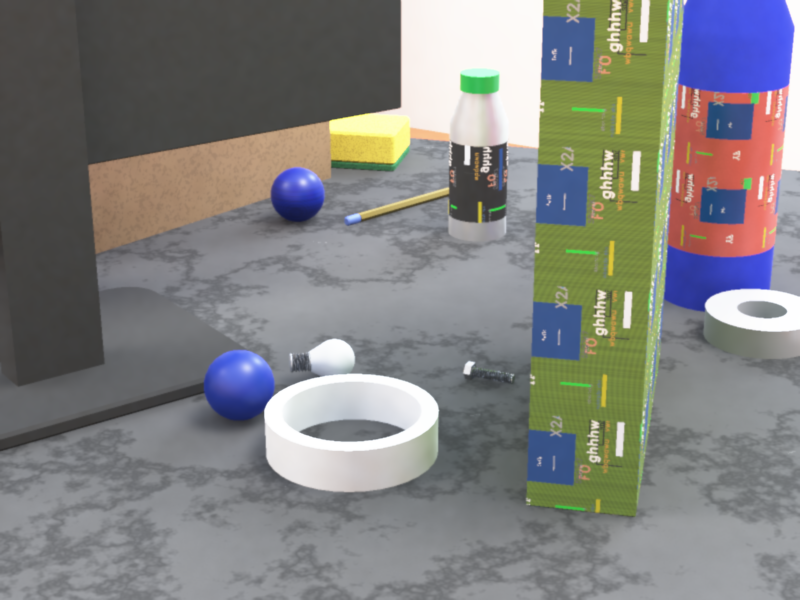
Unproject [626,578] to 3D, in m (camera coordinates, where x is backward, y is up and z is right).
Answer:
(-0.682, -0.129, 0.105)

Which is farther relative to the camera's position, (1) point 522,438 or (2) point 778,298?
(2) point 778,298

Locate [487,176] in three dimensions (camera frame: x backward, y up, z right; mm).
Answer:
(-1104, 93, 66)

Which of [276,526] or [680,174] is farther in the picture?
[680,174]

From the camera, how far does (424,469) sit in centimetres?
77.8

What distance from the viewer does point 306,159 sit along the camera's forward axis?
4.100 ft

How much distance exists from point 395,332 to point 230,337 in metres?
0.107

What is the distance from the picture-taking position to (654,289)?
741mm

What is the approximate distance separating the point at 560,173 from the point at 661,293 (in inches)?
7.87

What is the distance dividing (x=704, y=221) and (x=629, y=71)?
33.1 cm

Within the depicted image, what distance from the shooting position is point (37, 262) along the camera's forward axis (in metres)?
0.840

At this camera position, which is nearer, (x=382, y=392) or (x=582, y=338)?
(x=582, y=338)

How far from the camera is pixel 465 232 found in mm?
1122

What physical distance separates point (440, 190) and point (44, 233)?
1.490 feet

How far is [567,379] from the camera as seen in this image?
0.715 m

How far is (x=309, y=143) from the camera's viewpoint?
49.13 inches

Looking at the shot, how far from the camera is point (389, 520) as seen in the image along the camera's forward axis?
0.732 meters
